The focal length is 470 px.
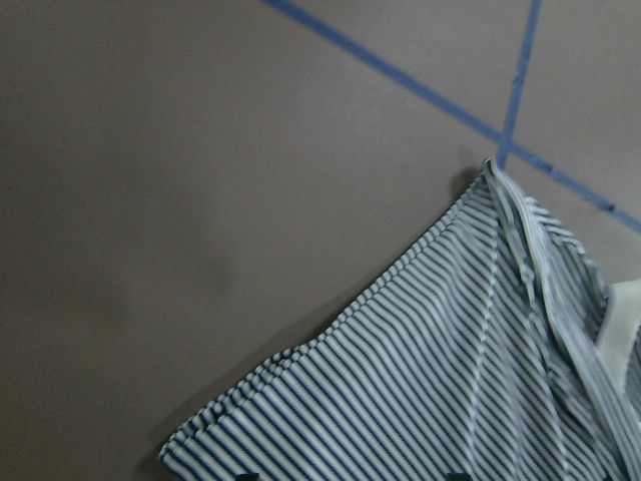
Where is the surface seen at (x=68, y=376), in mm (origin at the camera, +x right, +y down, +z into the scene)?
(-112, 59, 206)

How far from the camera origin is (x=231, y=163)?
237mm

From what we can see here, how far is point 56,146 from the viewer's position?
0.21m

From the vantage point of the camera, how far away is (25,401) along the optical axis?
0.20m

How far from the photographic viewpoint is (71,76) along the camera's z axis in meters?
0.21

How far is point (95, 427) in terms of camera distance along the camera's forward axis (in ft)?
0.69

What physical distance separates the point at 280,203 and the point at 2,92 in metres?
0.13

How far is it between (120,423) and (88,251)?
0.263ft

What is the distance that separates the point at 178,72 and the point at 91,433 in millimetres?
174

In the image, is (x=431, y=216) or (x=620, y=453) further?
(x=620, y=453)

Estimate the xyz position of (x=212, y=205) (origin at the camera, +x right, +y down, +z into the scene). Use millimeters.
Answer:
(-54, -19, 232)

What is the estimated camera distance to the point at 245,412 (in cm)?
23.6

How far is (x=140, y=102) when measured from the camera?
0.723 ft

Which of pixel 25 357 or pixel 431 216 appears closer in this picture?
pixel 25 357

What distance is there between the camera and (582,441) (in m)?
0.34

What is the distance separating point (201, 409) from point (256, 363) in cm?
3.4

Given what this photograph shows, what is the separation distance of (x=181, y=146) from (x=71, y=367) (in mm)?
113

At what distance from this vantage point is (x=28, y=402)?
20.1cm

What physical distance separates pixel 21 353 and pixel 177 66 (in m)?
0.15

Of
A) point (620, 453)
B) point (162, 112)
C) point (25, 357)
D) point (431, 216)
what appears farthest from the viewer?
point (620, 453)

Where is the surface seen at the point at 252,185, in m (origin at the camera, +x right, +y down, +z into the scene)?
(-0.035, -0.030, 0.241)

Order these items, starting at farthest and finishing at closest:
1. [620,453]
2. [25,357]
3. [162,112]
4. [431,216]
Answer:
[620,453] → [431,216] → [162,112] → [25,357]

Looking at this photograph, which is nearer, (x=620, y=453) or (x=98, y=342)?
(x=98, y=342)
